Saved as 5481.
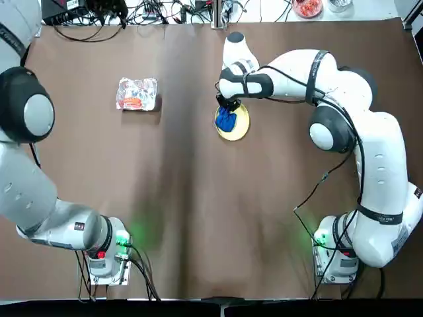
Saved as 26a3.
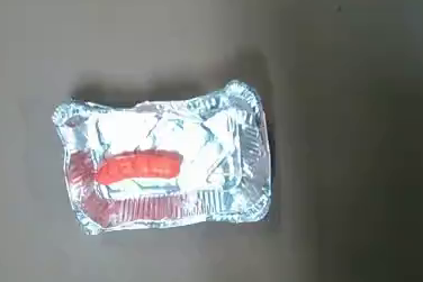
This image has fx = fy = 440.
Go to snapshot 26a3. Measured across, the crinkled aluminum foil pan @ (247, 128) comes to 141 mm.
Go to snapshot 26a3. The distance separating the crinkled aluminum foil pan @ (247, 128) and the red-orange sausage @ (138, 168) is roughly 133 mm.
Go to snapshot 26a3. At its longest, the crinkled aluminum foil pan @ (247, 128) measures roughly 225 mm.
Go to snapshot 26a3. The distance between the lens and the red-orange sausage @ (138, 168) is 510 mm.
